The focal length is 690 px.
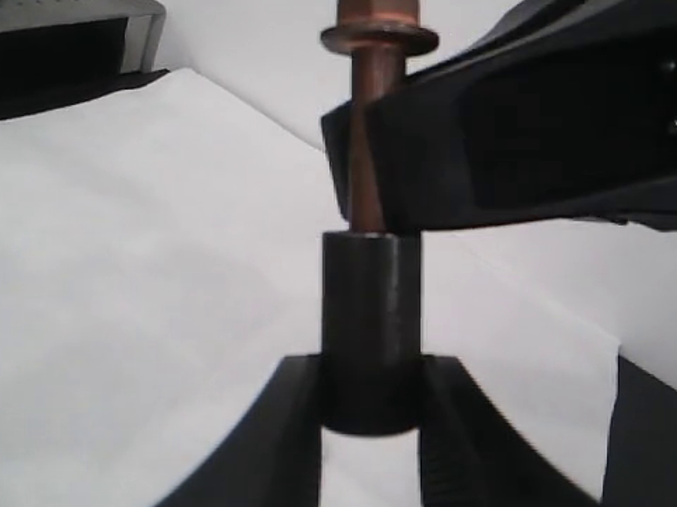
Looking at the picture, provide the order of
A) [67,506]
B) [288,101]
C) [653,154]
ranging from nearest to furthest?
1. [653,154]
2. [67,506]
3. [288,101]

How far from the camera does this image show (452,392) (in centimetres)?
10.0

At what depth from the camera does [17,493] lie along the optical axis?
363mm

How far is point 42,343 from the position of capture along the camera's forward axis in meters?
0.437

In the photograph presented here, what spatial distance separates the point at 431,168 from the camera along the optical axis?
116 millimetres

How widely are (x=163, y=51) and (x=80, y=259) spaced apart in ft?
1.232

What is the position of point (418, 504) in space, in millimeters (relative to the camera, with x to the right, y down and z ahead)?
(52, 161, 454)

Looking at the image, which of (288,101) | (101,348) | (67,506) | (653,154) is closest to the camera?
(653,154)

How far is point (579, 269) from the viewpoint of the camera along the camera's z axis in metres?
0.665

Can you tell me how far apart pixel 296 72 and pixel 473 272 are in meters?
0.278

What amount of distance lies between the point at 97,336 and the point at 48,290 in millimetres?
49

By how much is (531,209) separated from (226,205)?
52.5cm

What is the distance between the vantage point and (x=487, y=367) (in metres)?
0.580

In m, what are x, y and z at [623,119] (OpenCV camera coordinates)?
(0.046, -0.022, 0.110)

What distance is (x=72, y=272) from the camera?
1.612ft

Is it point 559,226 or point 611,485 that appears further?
point 559,226

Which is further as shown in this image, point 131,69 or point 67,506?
point 131,69

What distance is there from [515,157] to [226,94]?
0.686 m

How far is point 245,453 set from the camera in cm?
8.5

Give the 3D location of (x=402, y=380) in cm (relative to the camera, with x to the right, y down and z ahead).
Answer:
(1.1, 2.1, 11.5)

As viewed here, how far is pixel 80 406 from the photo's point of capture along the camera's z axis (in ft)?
1.359

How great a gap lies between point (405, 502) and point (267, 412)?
15.21 inches

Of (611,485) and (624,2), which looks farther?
(611,485)
